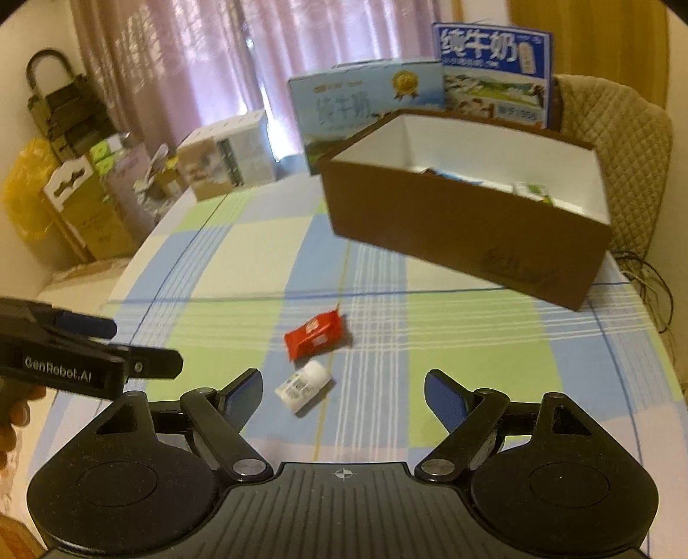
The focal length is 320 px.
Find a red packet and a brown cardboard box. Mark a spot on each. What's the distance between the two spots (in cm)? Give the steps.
Red packet: pixel (321, 330), depth ≈ 30.8 cm
Brown cardboard box: pixel (543, 251), depth ≈ 27.4 cm
Offset across the image ≈ 23.3 cm
Depth offset = 30.8 - 27.4 = 3.4 cm
Straight-line distance = sqrt(offset across the image^2 + depth offset^2) = sqrt(23.3^2 + 3.4^2) = 23.5 cm
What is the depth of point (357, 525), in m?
0.04
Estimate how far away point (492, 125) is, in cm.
41.8
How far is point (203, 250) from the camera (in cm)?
49.3
